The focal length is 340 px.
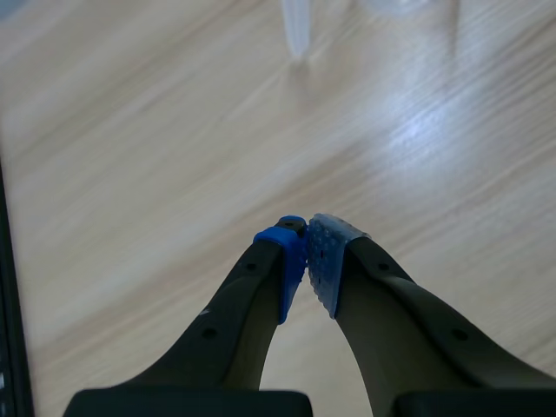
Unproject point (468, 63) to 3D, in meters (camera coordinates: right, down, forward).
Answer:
(0.122, -0.099, 0.220)

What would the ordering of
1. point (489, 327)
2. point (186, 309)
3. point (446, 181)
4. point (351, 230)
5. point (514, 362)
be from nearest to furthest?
point (514, 362), point (351, 230), point (489, 327), point (446, 181), point (186, 309)

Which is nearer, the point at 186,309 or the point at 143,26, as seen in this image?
the point at 186,309

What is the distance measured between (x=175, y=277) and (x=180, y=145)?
104 mm

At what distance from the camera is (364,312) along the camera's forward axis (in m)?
0.10

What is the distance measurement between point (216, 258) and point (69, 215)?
0.475 ft

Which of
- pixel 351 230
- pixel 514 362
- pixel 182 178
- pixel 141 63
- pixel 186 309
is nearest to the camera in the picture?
pixel 514 362

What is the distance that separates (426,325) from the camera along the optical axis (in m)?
0.07

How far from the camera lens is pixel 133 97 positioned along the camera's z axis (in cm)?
29.9

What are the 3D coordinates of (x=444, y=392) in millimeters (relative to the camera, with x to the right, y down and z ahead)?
(23, 25, 47)

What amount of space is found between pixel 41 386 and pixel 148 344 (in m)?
0.09

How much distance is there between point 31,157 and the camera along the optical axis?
1.034 ft

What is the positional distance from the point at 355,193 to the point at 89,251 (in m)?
0.21

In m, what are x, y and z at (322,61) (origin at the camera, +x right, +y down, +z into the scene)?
(0.031, -0.115, 0.252)

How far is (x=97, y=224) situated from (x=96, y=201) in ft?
0.07

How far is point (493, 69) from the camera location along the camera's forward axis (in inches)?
8.42

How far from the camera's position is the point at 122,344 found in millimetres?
235

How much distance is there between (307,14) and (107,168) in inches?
8.10

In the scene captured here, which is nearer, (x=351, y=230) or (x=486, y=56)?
(x=351, y=230)

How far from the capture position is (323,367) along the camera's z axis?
19.4cm

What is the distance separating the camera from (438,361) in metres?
0.07

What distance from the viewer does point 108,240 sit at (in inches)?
10.36

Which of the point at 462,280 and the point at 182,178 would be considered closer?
the point at 462,280
